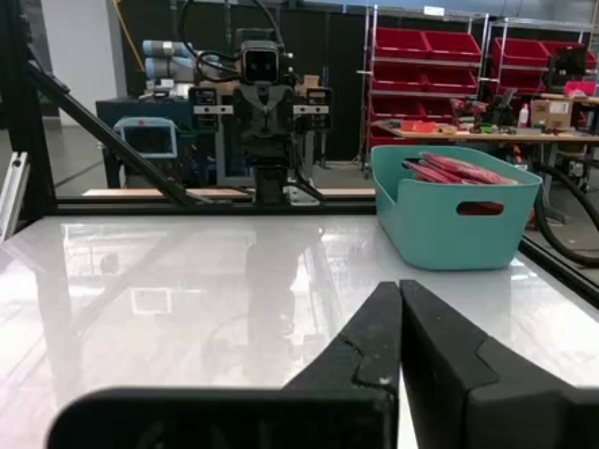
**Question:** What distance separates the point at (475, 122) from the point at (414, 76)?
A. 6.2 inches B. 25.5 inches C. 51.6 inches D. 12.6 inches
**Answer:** C

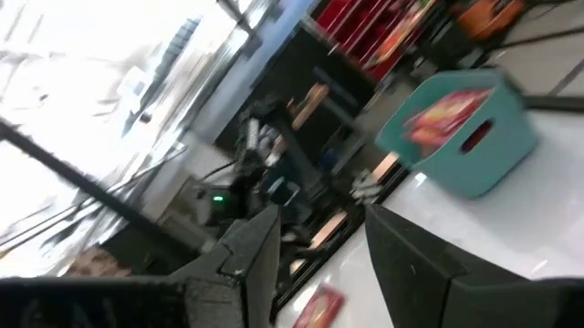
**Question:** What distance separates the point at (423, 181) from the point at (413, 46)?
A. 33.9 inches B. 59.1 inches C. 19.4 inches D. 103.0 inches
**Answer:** D

